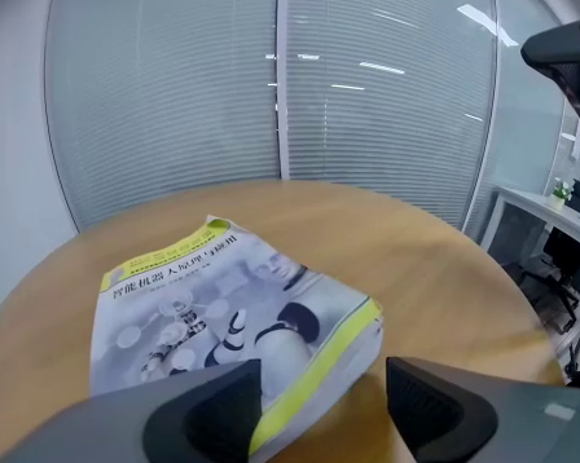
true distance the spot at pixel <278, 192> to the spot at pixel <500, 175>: 134.0 cm
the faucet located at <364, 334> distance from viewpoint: no faucet visible
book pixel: <227, 314>
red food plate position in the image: red food plate not visible
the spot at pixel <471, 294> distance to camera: 14.2 cm
